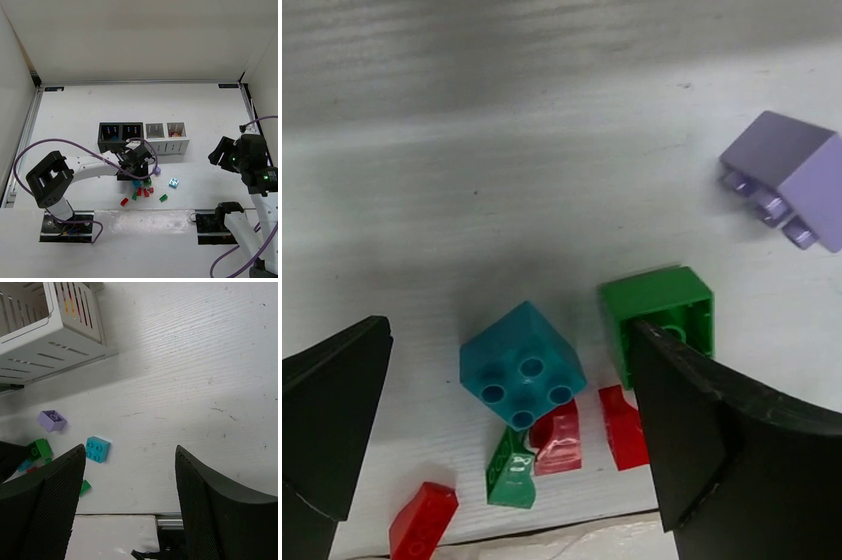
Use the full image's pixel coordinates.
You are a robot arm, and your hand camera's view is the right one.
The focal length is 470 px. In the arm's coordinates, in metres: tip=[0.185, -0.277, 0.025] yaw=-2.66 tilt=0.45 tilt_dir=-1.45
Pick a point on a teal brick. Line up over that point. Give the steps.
Teal brick: pixel (522, 363)
Going straight down, the gripper lands at: (500, 303)
Offset right in the picture ≈ 0.004 m
Offset up in the picture ≈ -0.011 m
Picture right, in the arm's axes = (cos(yaw), sin(yaw)) = (cos(-2.66), sin(-2.66)) = (-0.886, -0.463)
Picture up, in the arm's axes = (-sin(yaw), cos(yaw)) = (0.463, -0.886)
Move = offset right × picture right + offset up × picture up = 0.004 × (-0.886, -0.463) + (-0.011) × (0.463, -0.886) = (-0.009, 0.008) m
Goal = tip + move = (0.185, -0.277) + (-0.009, 0.008) = (0.176, -0.269) m
Distance to move = √((-0.009)² + 0.008²) = 0.012 m
Lined up to begin with (within 0.02 m)? 0.012 < 0.02, so yes
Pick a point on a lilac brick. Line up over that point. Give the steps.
Lilac brick: pixel (802, 180)
Going straight down, the gripper lands at: (500, 303)
Offset right in the picture ≈ 0.076 m
Offset up in the picture ≈ 0.051 m
Picture right, in the arm's axes = (cos(yaw), sin(yaw)) = (cos(-2.66), sin(-2.66)) = (-0.886, -0.463)
Picture up, in the arm's axes = (-sin(yaw), cos(yaw)) = (0.463, -0.886)
Move = offset right × picture right + offset up × picture up = 0.076 × (-0.886, -0.463) + 0.051 × (0.463, -0.886) = (-0.044, -0.080) m
Goal = tip + move = (0.185, -0.277) + (-0.044, -0.080) = (0.141, -0.357) m
Distance to move = √((-0.044)² + (-0.080)²) = 0.091 m
Lined up to begin with (within 0.02 m)? 0.091 ≥ 0.02, so no
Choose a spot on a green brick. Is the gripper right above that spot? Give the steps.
Green brick: pixel (659, 314)
Going straight down, the gripper lands at: (500, 303)
Offset right in the picture ≈ 0.049 m
Offset up in the picture ≈ 0.004 m
Picture right, in the arm's axes = (cos(yaw), sin(yaw)) = (cos(-2.66), sin(-2.66)) = (-0.886, -0.463)
Picture up, in the arm's axes = (-sin(yaw), cos(yaw)) = (0.463, -0.886)
Move = offset right × picture right + offset up × picture up = 0.049 × (-0.886, -0.463) + 0.004 × (0.463, -0.886) = (-0.042, -0.026) m
Goal = tip + move = (0.185, -0.277) + (-0.042, -0.026) = (0.143, -0.303) m
Distance to move = √((-0.042)² + (-0.026)²) = 0.049 m
Lined up (within 0.02 m)? 0.049 ≥ 0.02, so no
